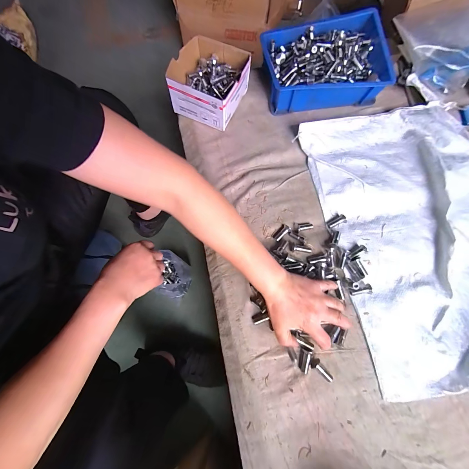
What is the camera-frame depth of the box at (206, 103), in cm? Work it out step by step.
Opposite edges: (222, 42), (193, 120)
Actual size parallel to the image plane ~ 18.0 cm
Apparent size = sqrt((222 - 193)**2 + (120 - 42)**2) = 83 px
Focal length ~ 230 px
Distance from the camera = focal length * actual size / apparent size = 230 * 18.0 / 83 = 49.9 cm
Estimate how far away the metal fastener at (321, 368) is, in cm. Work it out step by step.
Opposite edges: (311, 357), (330, 382)
Actual size parallel to the image plane ~ 5.0 cm
Apparent size = sqrt((330 - 311)**2 + (382 - 357)**2) = 31 px
Distance from the camera = focal length * actual size / apparent size = 230 * 5.0 / 31 = 37.1 cm
